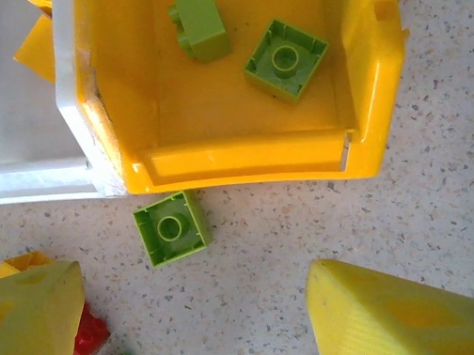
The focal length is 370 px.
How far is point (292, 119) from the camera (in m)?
0.201
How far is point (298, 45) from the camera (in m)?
0.191
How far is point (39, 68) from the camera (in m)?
0.220
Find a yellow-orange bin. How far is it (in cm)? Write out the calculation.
Position in the image: (371, 54)
Edge pixels: (77, 54), (402, 44)
Size in the image = sqrt((402 - 77)^2 + (54 - 44)^2) = 325 px
True size: about 12.1 cm
Distance from the camera = focal length * true size / size in the image = 370 * 12.1 / 325 = 13.8 cm
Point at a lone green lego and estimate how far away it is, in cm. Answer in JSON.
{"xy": [172, 228], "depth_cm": 19.6}
